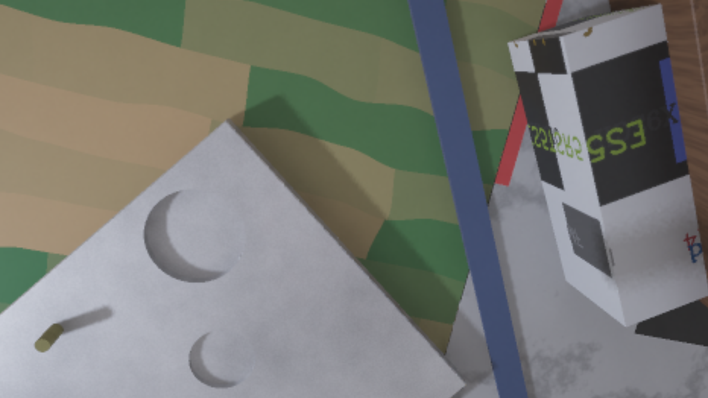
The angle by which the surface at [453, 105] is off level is 0 deg.
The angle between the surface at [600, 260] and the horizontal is 90 deg.
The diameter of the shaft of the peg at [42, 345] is 5 millimetres.
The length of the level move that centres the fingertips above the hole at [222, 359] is 47 millimetres.
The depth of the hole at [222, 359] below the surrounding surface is 3 millimetres.
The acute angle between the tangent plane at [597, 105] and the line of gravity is 90 deg.
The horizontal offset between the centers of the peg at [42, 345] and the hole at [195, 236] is 63 millimetres.
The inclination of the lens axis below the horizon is 77 deg.
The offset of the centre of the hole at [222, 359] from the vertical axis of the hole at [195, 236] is 52 millimetres.
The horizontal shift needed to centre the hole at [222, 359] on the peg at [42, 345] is 62 millimetres.
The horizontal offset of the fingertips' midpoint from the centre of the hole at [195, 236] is 64 millimetres.
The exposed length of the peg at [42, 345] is 14 millimetres.
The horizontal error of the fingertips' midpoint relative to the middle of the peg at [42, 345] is 104 millimetres.
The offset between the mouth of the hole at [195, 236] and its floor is 5 millimetres.
